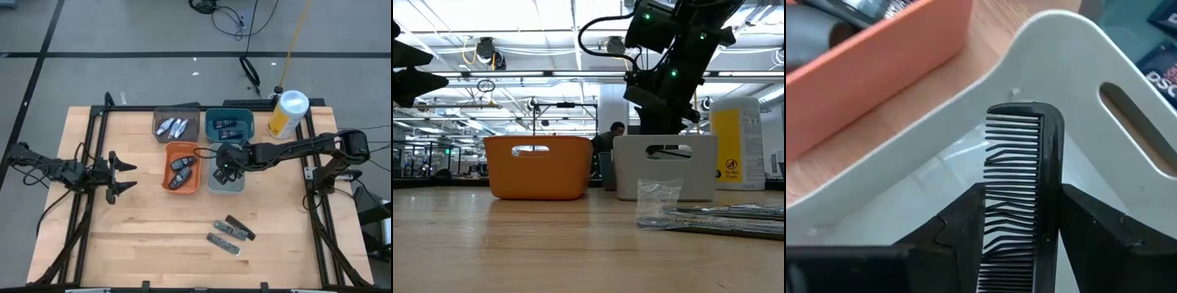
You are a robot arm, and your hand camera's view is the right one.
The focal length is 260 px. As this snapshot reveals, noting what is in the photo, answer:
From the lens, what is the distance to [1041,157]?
0.10 metres

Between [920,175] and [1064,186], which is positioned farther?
[920,175]

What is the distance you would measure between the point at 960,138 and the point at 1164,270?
6.52 inches

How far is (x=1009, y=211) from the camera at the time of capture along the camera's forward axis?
0.321 ft

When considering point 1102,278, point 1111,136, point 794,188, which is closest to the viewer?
point 1102,278

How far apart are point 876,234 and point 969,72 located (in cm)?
14.6

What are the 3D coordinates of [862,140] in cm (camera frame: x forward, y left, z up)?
(20.9, 9.5, 0.4)

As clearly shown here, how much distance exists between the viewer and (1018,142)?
10.1 cm

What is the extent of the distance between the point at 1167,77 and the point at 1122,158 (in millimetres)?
82

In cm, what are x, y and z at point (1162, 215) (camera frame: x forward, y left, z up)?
(14.4, -10.5, -4.0)

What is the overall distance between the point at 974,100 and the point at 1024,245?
90mm

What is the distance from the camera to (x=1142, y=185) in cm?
15.0

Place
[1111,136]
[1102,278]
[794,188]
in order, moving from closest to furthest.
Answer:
[1102,278] < [1111,136] < [794,188]

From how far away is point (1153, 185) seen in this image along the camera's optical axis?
0.468 feet

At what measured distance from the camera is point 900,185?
0.20 metres

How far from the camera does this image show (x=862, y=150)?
20.7cm

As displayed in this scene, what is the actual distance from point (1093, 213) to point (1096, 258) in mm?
12

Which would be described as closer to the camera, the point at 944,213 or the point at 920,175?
the point at 944,213

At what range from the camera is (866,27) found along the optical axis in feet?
0.61

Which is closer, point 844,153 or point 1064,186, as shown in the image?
point 1064,186

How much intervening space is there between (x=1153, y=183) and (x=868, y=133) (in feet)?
0.67

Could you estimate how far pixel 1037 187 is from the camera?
3.78 inches

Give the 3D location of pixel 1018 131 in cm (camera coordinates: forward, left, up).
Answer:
(10.1, -1.4, 0.6)
